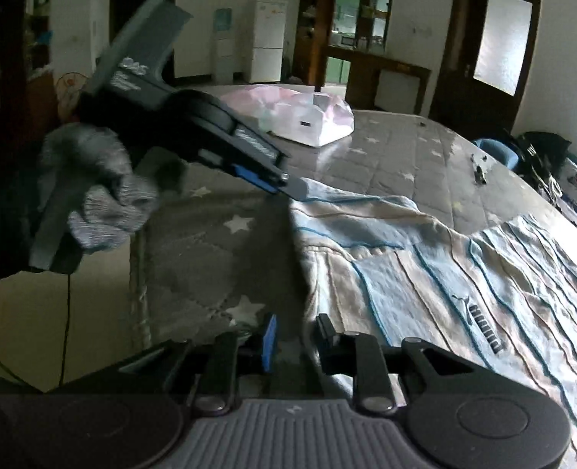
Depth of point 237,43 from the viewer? 3803 mm
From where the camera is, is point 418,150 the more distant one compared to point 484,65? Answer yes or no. no
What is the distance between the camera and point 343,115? 426 mm
